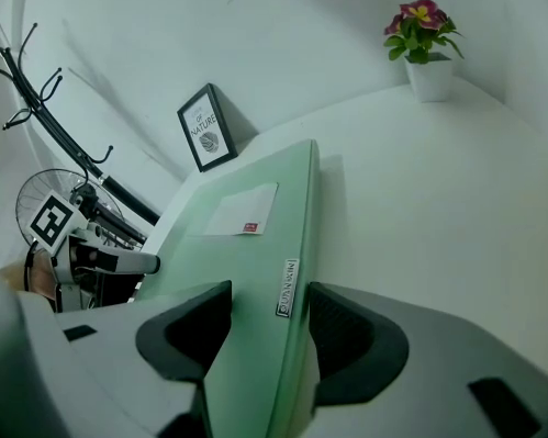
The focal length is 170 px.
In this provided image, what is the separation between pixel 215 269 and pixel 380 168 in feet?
0.666

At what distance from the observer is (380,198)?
15.2 centimetres

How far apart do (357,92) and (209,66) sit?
0.346m

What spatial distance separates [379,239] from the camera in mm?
133

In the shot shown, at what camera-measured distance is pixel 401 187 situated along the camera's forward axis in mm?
144

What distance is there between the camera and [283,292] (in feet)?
0.353

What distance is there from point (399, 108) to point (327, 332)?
32.1cm

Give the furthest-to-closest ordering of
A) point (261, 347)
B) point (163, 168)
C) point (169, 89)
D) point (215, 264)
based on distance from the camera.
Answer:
point (163, 168) > point (169, 89) > point (215, 264) > point (261, 347)

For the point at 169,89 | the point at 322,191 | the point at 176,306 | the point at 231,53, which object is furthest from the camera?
the point at 169,89

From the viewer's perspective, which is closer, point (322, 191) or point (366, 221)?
point (366, 221)

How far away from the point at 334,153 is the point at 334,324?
214mm

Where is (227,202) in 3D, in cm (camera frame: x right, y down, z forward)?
(-5.0, -1.7, 17.4)

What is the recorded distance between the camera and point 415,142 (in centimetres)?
15.7

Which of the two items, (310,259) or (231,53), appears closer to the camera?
(310,259)

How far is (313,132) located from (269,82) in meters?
0.167

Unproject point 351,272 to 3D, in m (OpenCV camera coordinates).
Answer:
(0.065, 0.046, 0.131)

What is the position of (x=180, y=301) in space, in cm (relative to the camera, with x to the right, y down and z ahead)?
(-5.0, 4.5, 7.9)

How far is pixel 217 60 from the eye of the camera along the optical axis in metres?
0.271

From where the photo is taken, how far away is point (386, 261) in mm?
121

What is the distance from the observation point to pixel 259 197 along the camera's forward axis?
0.150 metres

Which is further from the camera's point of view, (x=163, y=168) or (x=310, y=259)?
(x=163, y=168)

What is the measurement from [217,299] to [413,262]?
14.5 centimetres

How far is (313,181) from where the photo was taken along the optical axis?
139 mm
